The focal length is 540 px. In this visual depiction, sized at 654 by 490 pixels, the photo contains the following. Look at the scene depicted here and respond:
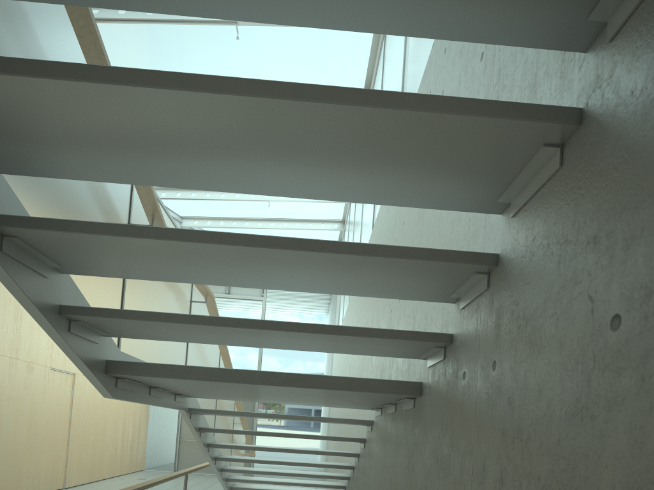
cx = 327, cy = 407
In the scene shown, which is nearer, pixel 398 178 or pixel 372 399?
pixel 398 178

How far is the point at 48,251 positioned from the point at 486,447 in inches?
60.9

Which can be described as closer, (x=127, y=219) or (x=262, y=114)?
(x=262, y=114)

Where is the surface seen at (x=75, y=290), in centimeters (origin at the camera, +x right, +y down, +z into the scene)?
(-102, -47, 219)

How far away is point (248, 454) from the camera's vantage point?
9081 mm

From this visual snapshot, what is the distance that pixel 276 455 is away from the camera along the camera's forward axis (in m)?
14.3

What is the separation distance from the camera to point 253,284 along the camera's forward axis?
2037mm

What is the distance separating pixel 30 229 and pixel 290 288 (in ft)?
2.85

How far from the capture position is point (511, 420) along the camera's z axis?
1.44 m

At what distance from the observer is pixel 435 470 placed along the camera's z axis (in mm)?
2244

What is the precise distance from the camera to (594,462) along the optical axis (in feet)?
3.32

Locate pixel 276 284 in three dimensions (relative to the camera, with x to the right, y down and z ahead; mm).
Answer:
(-185, -455, 2007)

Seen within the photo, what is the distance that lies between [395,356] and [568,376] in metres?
1.43

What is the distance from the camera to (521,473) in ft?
4.43

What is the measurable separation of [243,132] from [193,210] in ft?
39.4

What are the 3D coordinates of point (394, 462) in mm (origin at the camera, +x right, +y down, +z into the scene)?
(408, 337, 3282)

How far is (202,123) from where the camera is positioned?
4.10ft

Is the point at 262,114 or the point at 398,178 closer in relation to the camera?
the point at 262,114

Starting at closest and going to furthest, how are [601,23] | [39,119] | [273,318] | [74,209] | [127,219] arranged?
1. [601,23]
2. [39,119]
3. [74,209]
4. [127,219]
5. [273,318]

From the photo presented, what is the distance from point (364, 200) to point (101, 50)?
122 cm

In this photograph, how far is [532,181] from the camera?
4.58 feet

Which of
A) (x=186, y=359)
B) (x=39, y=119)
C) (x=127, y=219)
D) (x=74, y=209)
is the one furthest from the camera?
(x=186, y=359)

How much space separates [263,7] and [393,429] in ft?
8.43
